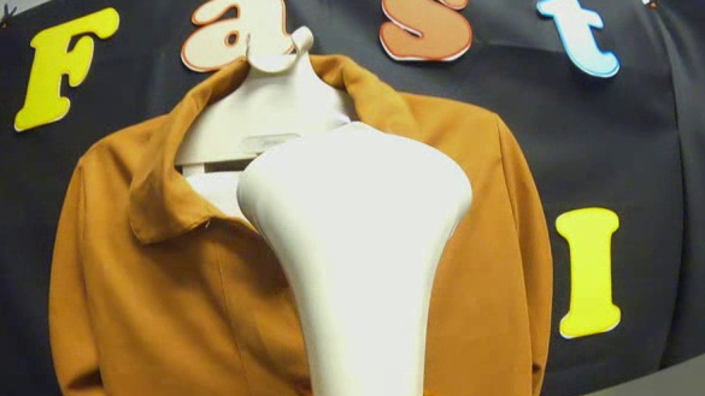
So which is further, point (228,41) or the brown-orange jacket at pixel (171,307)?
point (228,41)
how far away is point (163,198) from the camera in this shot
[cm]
24.2 centimeters
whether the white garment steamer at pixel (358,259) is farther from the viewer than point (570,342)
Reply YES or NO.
NO
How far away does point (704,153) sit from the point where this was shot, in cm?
71.0 centimeters
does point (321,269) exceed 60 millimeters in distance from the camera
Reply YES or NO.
YES
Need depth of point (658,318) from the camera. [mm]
750 millimeters
